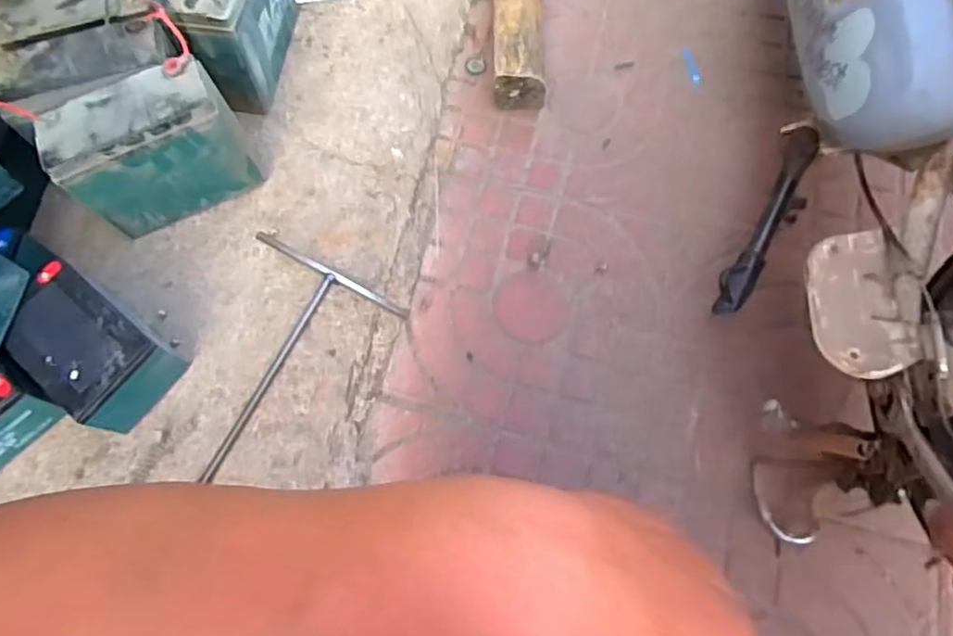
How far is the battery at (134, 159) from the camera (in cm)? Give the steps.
Opposite edges: (55, 184), (235, 115)
True size ≈ 21.4 cm
Size in the image = sqrt((235 - 55)^2 + (184 - 115)^2) = 193 px
Focal length ≈ 670 px
Distance from the camera = focal length * true size / size in the image = 670 * 21.4 / 193 = 74.3 cm
